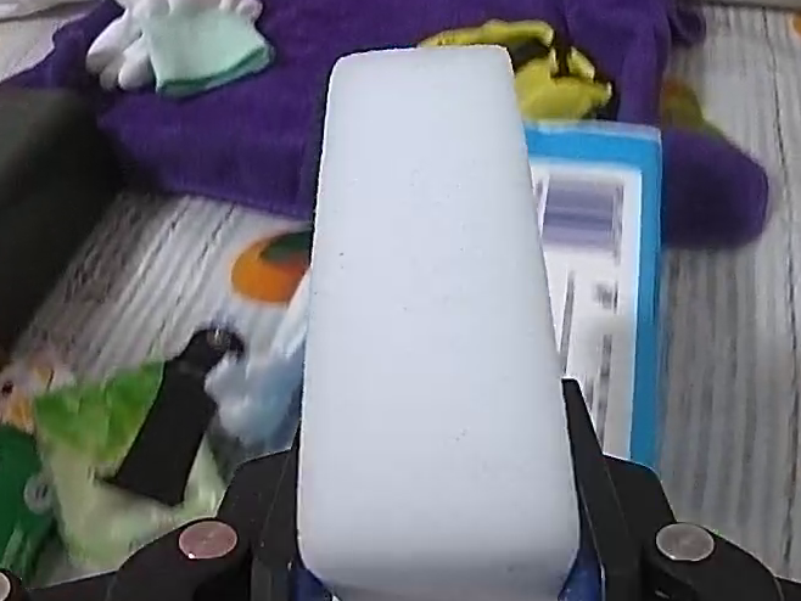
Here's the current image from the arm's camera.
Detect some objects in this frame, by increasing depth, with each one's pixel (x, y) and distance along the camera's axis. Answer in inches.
- green plastic packet: [84, 432], 8.9 in
- blue and white box: [598, 186], 9.5 in
- yellow and black cloth: [555, 80], 12.5 in

